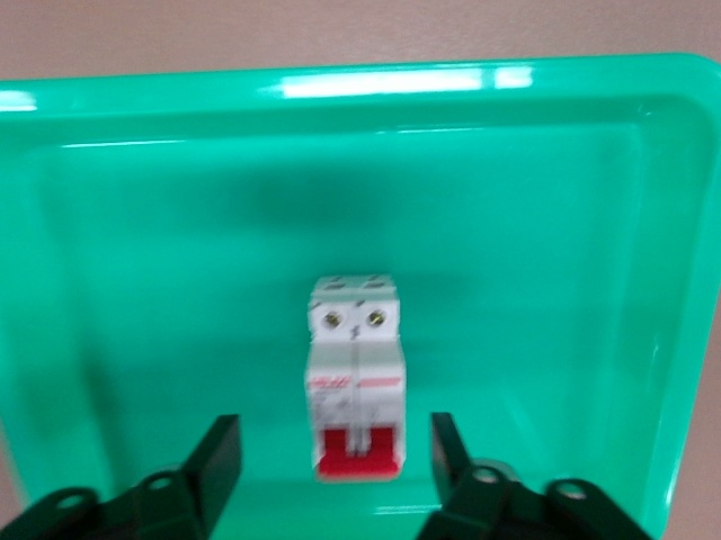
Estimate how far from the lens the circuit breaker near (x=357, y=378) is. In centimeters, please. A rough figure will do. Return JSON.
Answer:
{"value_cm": 16}
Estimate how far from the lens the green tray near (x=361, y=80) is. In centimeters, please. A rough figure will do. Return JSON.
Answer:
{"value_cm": 16}
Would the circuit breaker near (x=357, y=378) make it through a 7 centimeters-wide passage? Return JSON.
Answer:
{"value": true}
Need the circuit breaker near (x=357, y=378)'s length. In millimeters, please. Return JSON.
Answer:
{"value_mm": 88}
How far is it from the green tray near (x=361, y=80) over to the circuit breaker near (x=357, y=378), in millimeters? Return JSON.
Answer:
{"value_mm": 110}
